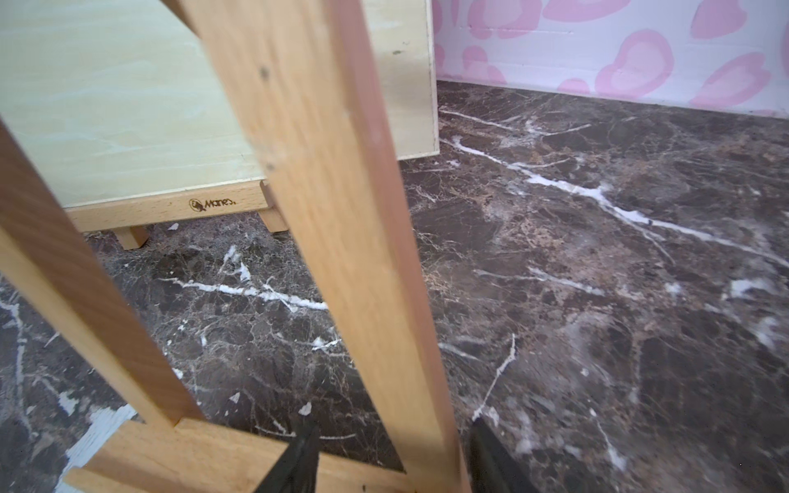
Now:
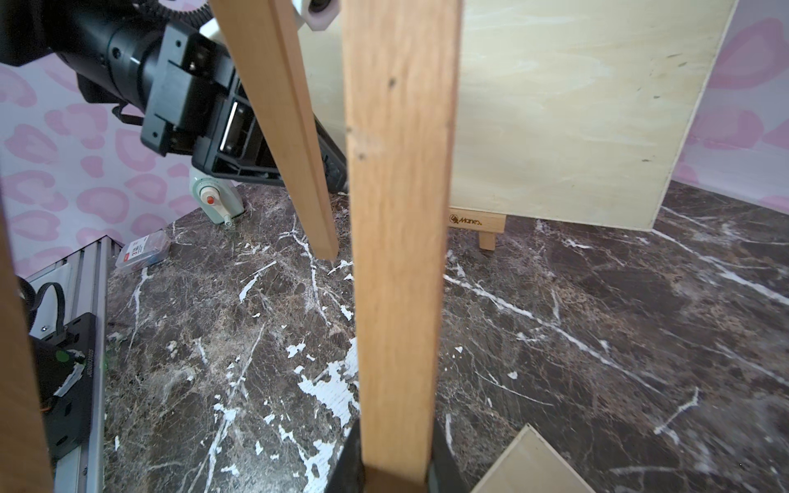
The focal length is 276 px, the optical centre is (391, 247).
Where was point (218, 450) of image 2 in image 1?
out of view
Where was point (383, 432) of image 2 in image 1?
moved
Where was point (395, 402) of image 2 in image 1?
moved
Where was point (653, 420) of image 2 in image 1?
[471, 402]
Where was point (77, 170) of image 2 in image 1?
out of view
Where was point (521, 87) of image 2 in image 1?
out of view
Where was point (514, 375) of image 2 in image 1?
[307, 408]
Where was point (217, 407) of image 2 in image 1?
out of view
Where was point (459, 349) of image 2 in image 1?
[235, 398]
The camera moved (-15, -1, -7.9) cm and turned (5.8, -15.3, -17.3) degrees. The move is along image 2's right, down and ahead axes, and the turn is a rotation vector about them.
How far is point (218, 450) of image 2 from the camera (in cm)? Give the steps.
Match in image 1: out of view, so can't triangulate
Estimated depth: about 26.6 cm
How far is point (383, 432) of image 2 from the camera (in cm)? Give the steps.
Match in image 1: it moved, so can't triangulate
Estimated depth: about 6.4 cm
